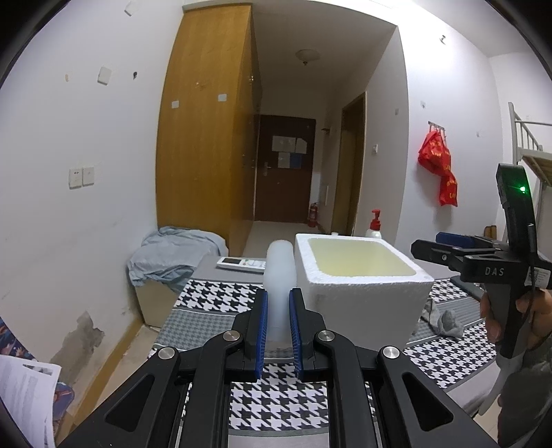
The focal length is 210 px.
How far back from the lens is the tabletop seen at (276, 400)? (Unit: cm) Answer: Looks like 22.3 cm.
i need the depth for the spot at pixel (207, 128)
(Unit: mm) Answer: 1282 mm from the camera.
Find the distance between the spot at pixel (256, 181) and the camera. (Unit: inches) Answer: 153.4 in, roughly.
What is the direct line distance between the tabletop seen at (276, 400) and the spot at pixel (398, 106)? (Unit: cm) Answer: I get 195.6 cm.
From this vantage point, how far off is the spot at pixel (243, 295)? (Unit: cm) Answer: The depth is 46.3 cm.
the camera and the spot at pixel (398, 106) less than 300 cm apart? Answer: yes
